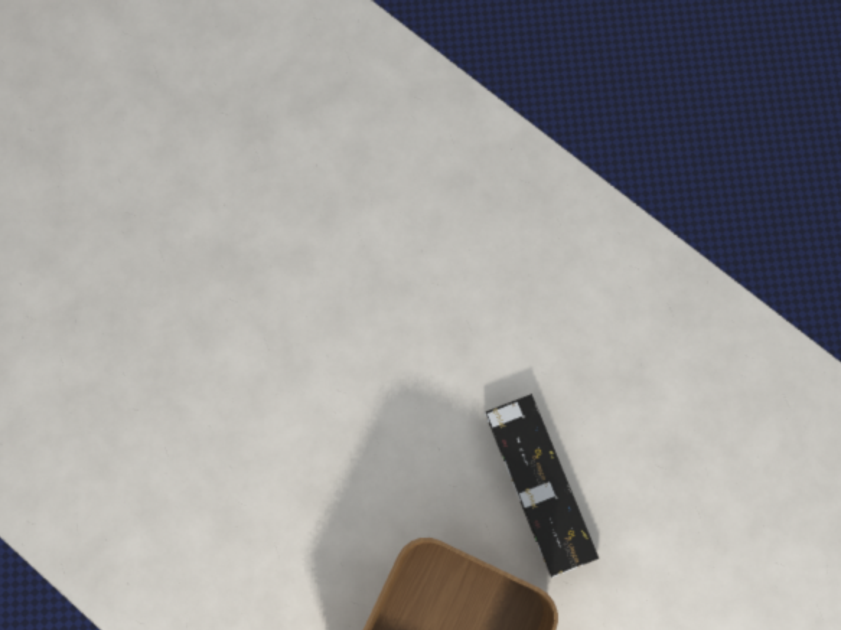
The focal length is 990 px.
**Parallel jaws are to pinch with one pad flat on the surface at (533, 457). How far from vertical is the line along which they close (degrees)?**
0°

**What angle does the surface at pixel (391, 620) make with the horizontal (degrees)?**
0°

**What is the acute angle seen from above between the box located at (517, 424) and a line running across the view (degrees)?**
69°

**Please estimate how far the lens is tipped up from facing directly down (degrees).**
14°

